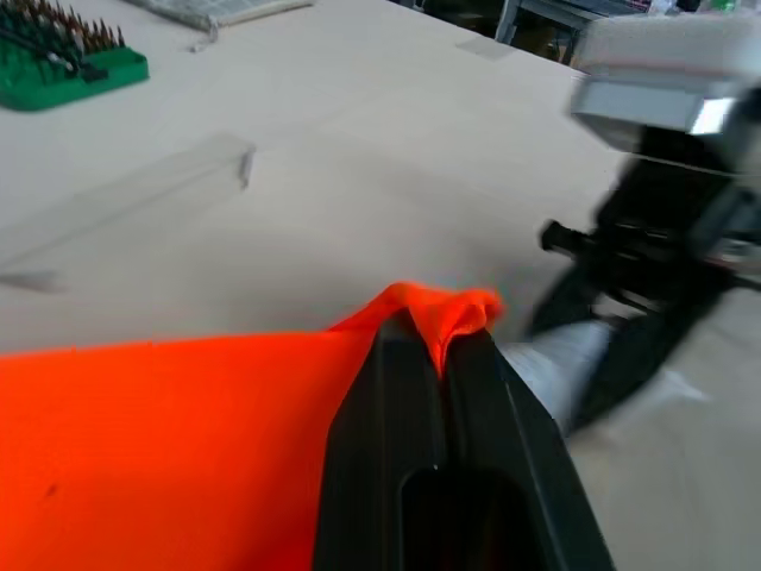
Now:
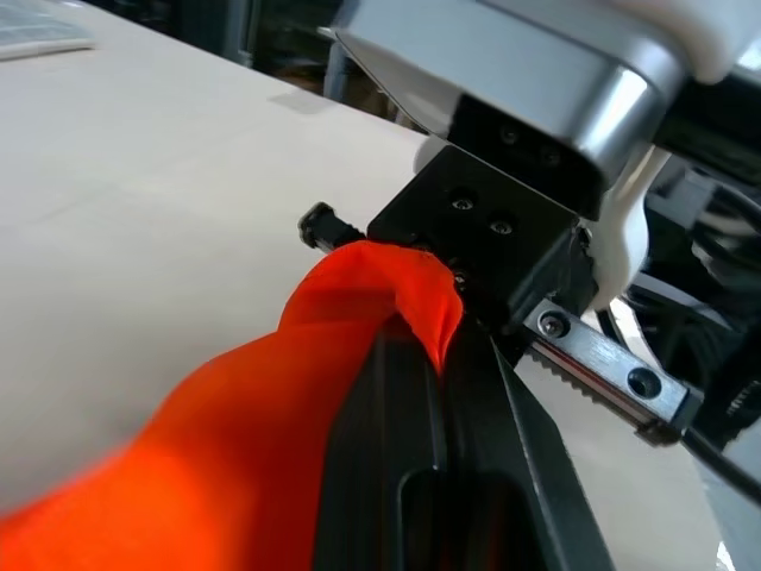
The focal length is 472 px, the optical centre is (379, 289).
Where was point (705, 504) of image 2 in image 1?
out of view
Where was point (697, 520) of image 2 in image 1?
out of view
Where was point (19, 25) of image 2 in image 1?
out of view
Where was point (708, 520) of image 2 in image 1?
out of view
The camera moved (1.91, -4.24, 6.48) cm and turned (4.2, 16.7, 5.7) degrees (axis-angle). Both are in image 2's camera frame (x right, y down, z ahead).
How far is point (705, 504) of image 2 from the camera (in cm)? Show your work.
Same point in image 1: out of view, so can't triangulate
Depth by eye ~ 23.0 cm
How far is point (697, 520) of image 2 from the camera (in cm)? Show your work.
Same point in image 1: out of view, so can't triangulate
Depth by eye ~ 22.1 cm
